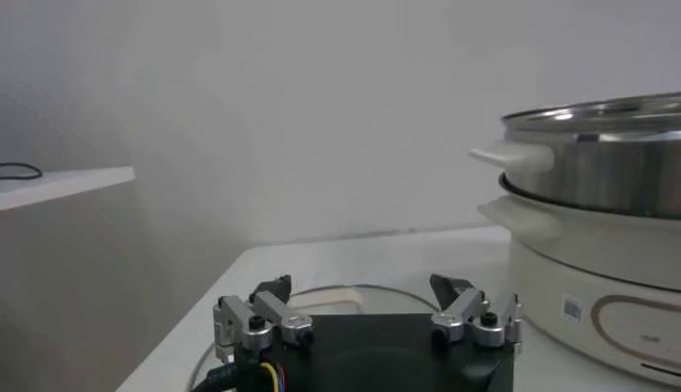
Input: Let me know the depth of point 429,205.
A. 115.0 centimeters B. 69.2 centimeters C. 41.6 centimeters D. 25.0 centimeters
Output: B
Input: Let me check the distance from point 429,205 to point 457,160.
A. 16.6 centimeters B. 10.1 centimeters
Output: B
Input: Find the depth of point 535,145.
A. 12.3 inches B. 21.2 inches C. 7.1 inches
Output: A
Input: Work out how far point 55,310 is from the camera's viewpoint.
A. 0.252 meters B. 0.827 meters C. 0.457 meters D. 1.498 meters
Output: B
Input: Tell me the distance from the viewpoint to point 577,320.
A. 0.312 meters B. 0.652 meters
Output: A
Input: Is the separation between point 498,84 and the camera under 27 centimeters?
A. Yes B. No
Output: B
